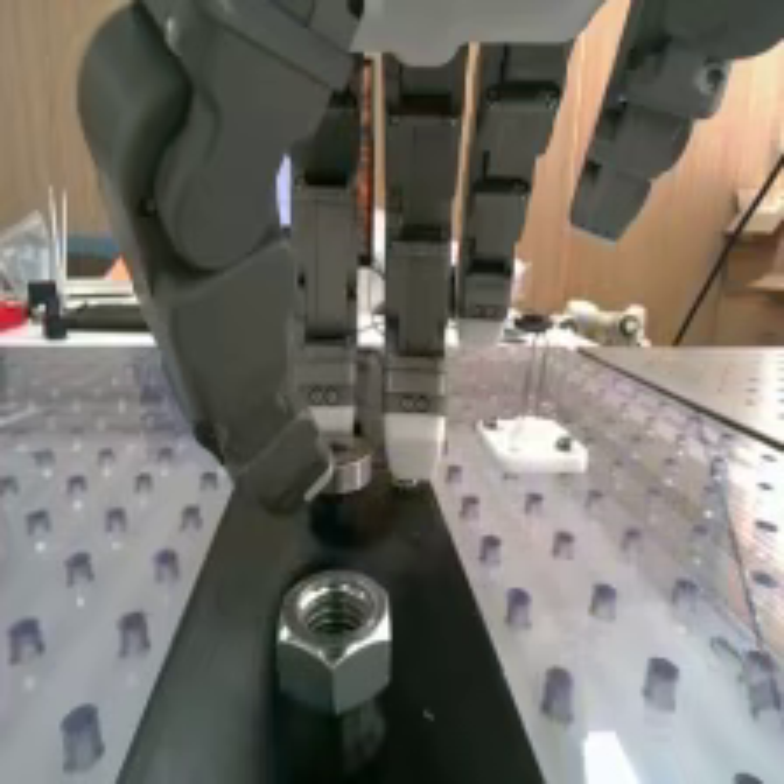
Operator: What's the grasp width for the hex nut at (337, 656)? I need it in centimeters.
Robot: 1.8 centimeters
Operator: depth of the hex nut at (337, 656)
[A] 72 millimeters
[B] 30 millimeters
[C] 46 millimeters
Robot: [A]
